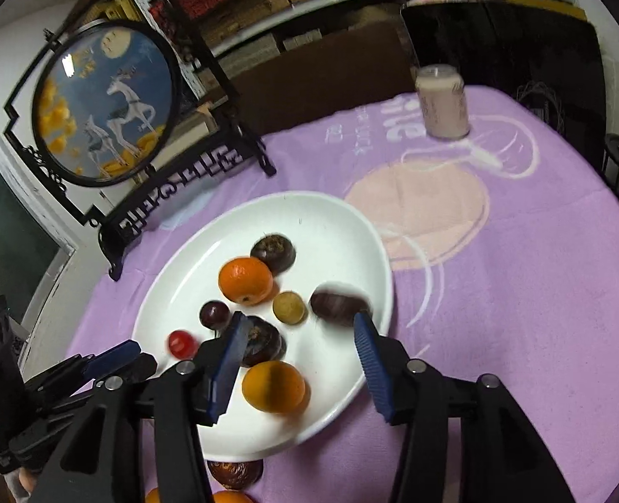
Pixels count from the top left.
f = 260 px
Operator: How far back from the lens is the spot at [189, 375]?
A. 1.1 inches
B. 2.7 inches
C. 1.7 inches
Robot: B.
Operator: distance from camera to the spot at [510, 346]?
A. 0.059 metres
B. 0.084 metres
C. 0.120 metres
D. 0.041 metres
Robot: C.
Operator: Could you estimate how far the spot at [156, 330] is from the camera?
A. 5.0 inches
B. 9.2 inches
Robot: B.
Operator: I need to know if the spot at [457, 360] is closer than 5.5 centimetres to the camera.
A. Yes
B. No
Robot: B.
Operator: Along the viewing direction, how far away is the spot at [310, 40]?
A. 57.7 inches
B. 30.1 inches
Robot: B.
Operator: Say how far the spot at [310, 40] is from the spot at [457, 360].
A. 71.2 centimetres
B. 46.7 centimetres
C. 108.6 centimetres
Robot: C.
